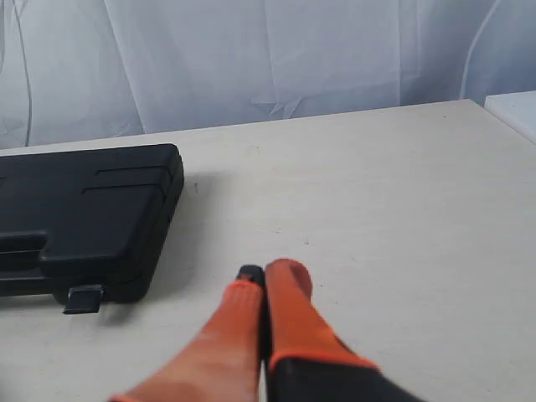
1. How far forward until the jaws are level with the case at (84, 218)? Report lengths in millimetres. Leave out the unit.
252
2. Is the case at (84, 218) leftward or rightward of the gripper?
left
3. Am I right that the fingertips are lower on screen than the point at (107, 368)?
no
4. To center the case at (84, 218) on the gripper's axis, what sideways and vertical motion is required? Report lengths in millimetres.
167 left and 94 down
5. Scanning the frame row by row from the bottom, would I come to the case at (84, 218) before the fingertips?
no
